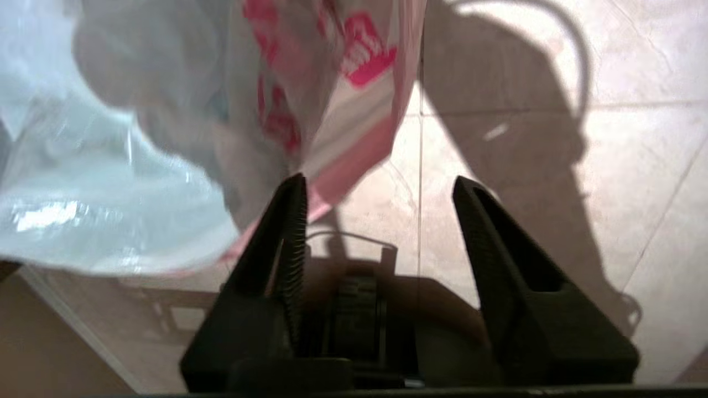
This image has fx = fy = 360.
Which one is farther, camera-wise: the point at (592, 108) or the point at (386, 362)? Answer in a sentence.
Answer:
Of the point at (592, 108) and the point at (386, 362), the camera is farther from the point at (386, 362).
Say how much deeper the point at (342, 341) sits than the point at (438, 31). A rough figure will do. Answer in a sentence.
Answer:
The point at (342, 341) is more remote from the camera than the point at (438, 31) by 0.14 m.
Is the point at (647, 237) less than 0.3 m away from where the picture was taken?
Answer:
No
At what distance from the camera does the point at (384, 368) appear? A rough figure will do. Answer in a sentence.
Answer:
The photo places the point at (384, 368) at a depth of 0.46 m.
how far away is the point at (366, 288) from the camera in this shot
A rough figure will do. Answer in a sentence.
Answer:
Measured from the camera, the point at (366, 288) is 0.53 m away.
